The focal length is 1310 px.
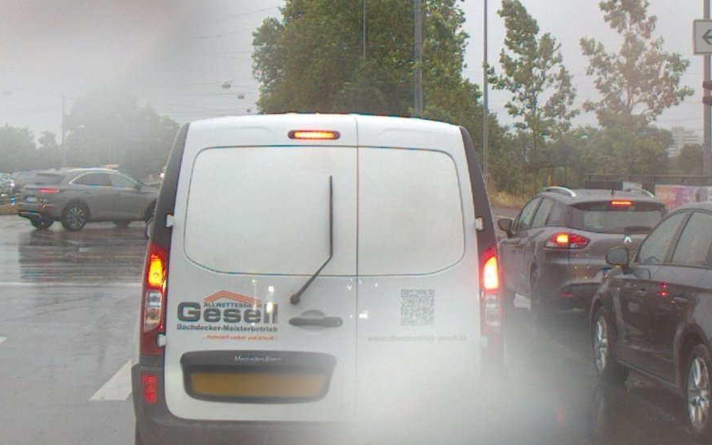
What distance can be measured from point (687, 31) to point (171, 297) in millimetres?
18916

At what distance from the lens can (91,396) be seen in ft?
18.2

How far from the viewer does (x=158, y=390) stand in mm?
5824

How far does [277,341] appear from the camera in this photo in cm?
575

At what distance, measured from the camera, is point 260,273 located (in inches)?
227

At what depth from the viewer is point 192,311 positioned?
576 centimetres

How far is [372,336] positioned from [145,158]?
1258 millimetres

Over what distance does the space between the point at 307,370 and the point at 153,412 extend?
696 mm

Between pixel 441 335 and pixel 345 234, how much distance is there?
1.97ft

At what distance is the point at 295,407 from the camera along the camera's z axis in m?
5.74

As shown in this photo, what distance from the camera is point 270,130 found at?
5.80 m

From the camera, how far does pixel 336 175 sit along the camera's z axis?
5778 millimetres

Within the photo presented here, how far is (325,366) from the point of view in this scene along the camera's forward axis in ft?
19.0

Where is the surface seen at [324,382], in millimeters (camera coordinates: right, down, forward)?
(-139, 668, 5755)

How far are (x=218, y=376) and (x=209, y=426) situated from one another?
21 centimetres

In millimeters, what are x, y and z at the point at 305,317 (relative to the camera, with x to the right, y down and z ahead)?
(-224, 398, 5768)

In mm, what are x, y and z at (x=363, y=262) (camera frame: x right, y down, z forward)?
(34, 167, 5784)

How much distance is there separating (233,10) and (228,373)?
152 centimetres
